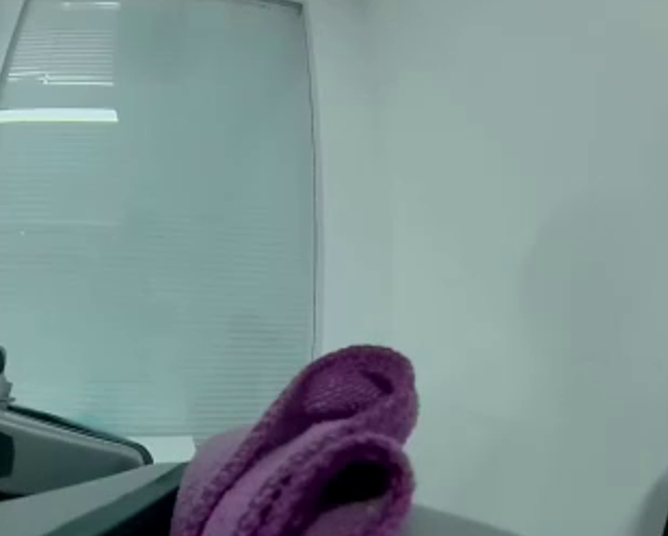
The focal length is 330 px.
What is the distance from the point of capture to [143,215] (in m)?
0.865

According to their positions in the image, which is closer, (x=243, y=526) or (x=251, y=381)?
(x=243, y=526)

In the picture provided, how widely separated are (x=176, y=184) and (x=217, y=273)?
31.0 centimetres

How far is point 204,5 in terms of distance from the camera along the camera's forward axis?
1.059 meters

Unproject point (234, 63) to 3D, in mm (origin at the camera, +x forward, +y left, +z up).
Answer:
(1077, 314, 757)

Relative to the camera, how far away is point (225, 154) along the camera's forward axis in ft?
3.320

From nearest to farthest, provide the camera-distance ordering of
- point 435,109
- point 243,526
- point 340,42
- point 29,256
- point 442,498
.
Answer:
point 243,526 < point 29,256 < point 442,498 < point 435,109 < point 340,42

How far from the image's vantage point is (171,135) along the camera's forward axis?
93.8 centimetres

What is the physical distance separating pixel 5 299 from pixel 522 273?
4.657 feet

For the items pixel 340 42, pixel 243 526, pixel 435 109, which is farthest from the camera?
pixel 340 42

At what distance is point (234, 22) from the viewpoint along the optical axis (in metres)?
1.105

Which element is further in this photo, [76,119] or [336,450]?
[76,119]

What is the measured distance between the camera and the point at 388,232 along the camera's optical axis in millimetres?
1236

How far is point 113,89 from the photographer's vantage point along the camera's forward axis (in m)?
0.864

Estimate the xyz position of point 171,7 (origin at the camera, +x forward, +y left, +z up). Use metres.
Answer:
(0.996, 0.533, 1.034)

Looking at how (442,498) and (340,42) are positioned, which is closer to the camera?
(442,498)

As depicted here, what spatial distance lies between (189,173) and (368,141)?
0.684m

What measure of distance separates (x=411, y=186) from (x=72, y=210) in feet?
3.686

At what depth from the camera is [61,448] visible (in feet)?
0.294

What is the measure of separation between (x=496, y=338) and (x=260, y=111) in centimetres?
101.0

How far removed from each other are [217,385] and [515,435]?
82.5 cm

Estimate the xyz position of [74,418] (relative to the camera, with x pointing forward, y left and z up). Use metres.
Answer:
(0.680, 0.728, -0.438)

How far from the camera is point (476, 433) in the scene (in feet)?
2.815
